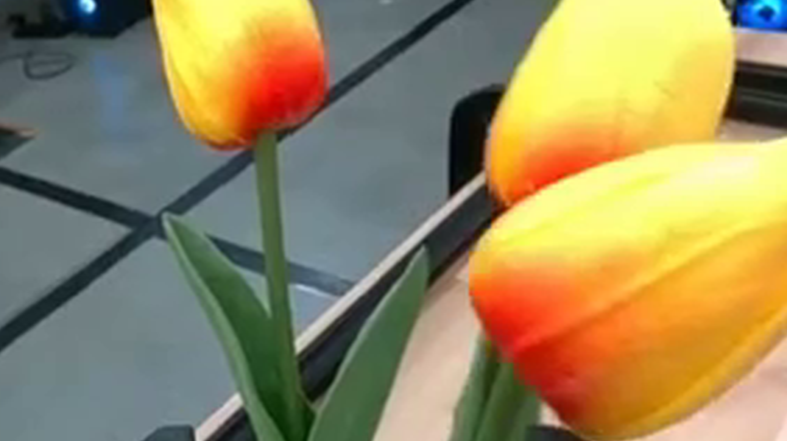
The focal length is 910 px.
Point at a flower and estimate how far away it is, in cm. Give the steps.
Pixel: (648, 274)
Endpoints: (636, 156), (737, 377)
Apparent size = √((737 − 636)² + (377 − 156)²) = 243 px
Real size ≈ 3.0 cm
Depth = focal length × real size / apparent size = 910 × 3.0 / 243 = 11.2 cm
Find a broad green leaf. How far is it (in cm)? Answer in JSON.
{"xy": [233, 308], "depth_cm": 18.5}
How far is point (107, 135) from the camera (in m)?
2.837
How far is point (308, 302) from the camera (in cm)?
201.7
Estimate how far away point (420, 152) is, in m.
2.517
